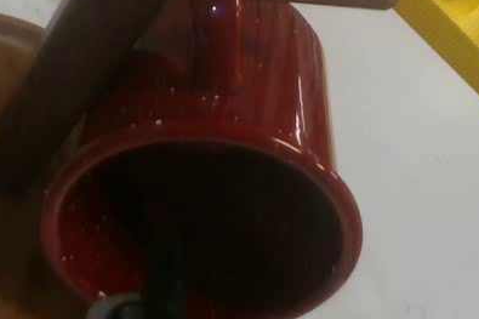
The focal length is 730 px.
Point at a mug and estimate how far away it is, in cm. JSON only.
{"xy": [237, 174], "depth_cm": 27.1}
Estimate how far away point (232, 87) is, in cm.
20.6
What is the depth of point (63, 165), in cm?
20.9
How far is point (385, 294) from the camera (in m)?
0.377
